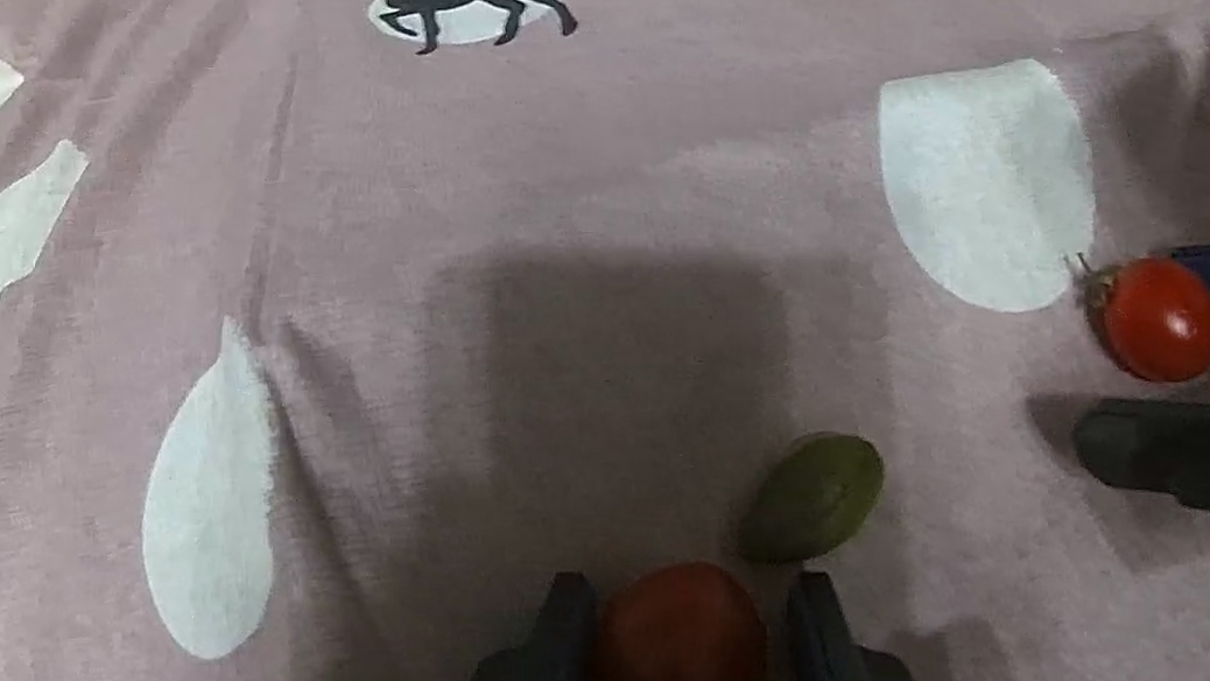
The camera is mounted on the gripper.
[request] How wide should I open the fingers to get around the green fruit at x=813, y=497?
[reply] 2 centimeters.
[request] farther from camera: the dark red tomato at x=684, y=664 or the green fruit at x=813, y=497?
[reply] The green fruit.
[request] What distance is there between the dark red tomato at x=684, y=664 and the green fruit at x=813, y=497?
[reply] 4 centimeters.
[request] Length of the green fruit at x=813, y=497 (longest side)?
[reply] 3 centimeters.
